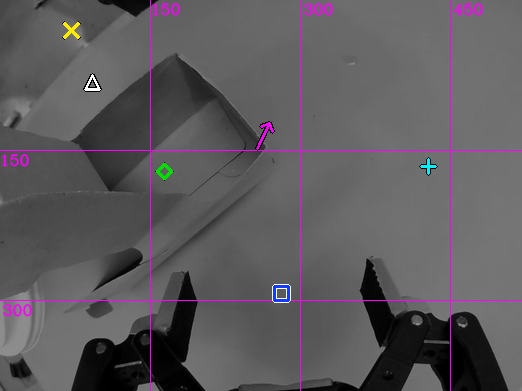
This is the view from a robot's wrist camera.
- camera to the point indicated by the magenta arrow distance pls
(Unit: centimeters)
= 24.8
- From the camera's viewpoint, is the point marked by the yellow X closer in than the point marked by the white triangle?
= nope
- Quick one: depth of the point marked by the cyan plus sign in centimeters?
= 22.5
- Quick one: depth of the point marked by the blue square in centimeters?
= 23.8
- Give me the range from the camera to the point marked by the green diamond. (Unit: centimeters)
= 26.0
